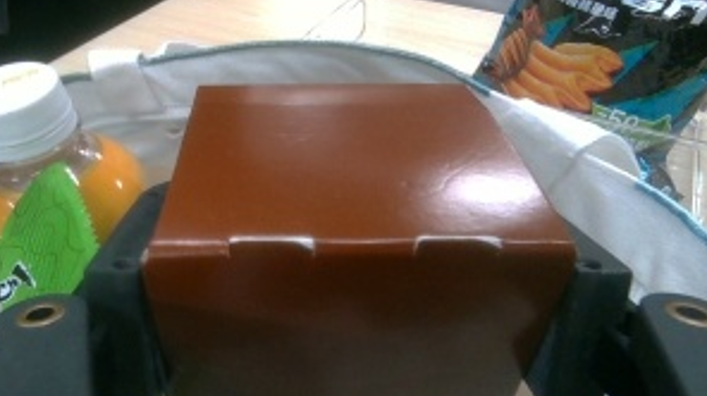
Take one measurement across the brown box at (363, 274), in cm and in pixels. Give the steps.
Actual size ~ 5.7 cm
Endpoints: (146, 274), (569, 274)
Size in pixels = 569 - 146 = 423 px
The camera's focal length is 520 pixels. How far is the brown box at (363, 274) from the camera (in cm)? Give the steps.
Depth = focal length * actual size / size in pixels = 520 * 5.7 / 423 = 7.0 cm
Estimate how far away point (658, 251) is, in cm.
13.7
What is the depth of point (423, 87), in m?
0.120
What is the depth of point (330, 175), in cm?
8.1
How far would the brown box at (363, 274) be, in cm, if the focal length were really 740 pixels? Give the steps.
Depth = focal length * actual size / size in pixels = 740 * 5.7 / 423 = 10.0 cm
